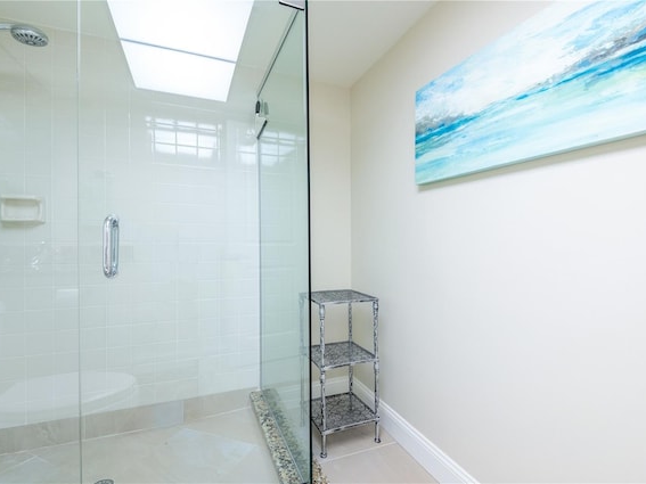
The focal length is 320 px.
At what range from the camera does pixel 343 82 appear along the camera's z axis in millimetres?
2328

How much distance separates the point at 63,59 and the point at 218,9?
87 centimetres

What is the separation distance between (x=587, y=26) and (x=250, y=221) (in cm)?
181

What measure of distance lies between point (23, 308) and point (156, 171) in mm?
977

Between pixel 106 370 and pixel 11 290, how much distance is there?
621mm

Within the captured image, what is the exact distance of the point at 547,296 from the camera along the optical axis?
1.08 meters

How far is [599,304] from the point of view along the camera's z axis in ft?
3.06

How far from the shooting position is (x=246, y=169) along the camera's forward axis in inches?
83.1

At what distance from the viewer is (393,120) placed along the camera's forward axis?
1895 mm

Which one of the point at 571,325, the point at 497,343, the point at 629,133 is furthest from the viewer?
the point at 497,343

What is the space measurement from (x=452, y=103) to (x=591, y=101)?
0.58 meters

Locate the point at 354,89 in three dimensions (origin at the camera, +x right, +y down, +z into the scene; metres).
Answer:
(0.24, -1.12, 2.34)

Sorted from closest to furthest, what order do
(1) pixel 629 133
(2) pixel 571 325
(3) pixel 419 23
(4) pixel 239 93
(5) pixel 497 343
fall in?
(1) pixel 629 133 < (2) pixel 571 325 < (5) pixel 497 343 < (3) pixel 419 23 < (4) pixel 239 93

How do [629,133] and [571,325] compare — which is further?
[571,325]

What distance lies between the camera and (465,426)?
1.41 m

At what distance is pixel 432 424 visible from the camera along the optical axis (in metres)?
1.61

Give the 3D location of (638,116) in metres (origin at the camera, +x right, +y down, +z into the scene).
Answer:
(0.82, -0.33, 0.81)

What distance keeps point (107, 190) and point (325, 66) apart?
4.98 ft

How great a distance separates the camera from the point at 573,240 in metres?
1.00

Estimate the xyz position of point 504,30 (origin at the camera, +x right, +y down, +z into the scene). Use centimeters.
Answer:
(69, -81, 120)

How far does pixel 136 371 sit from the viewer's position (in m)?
1.90

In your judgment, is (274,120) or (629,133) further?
(274,120)
